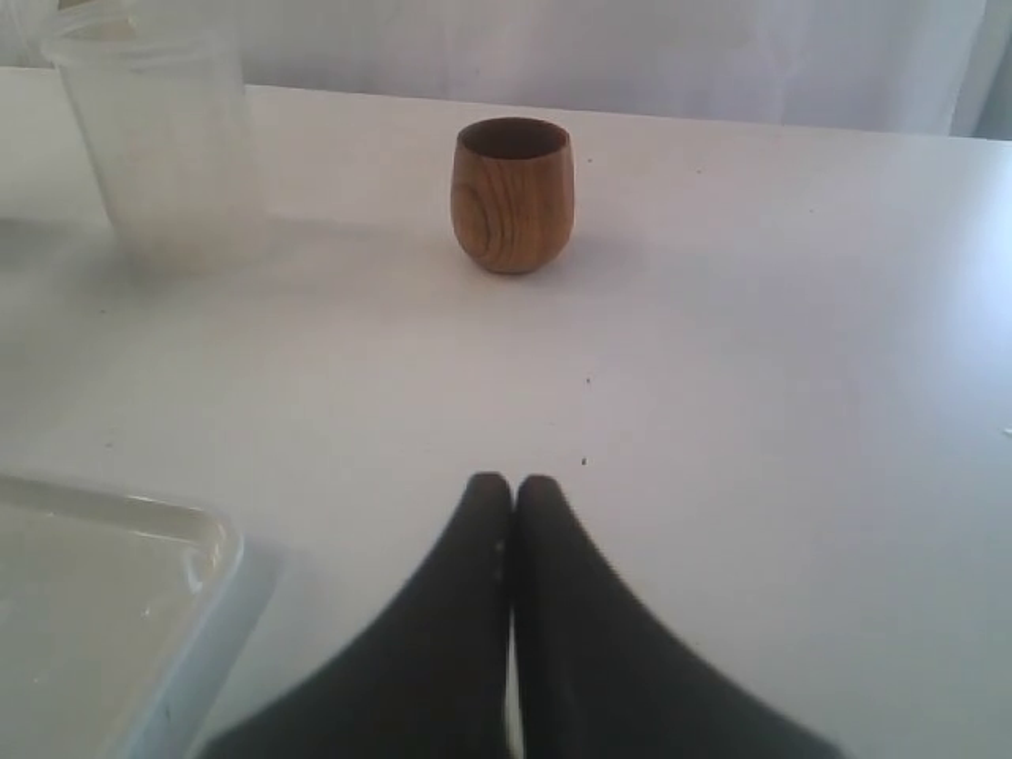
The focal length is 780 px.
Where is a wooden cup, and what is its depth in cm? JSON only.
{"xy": [513, 192], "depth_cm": 47.0}
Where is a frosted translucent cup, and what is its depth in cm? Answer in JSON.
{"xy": [160, 143], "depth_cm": 46.6}
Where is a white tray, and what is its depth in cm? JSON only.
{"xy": [95, 619], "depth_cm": 29.7}
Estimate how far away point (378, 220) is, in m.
0.576
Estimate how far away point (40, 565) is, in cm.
32.2
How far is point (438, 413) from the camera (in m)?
0.401
